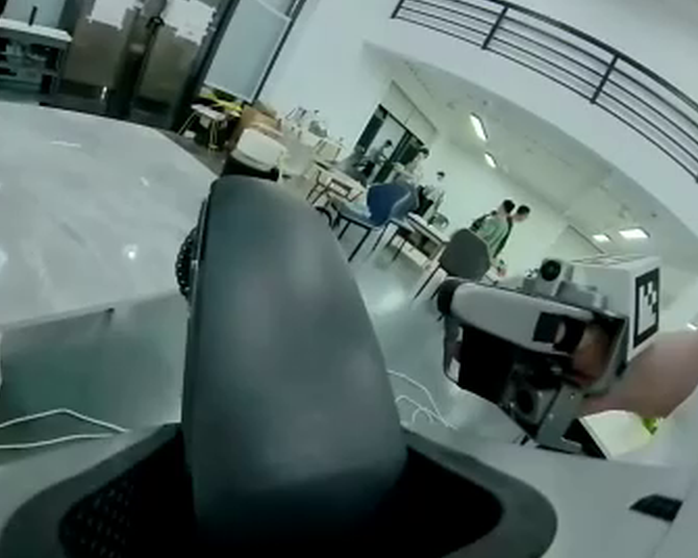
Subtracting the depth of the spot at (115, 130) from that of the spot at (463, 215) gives 16 feet.
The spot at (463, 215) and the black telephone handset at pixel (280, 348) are 19 feet apart.
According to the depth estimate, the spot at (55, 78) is 6 feet from the camera.
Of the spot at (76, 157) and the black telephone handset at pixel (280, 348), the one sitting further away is the spot at (76, 157).
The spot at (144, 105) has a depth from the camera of 9 feet.
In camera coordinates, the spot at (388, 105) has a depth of 16 feet.
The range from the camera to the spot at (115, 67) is 7 feet.
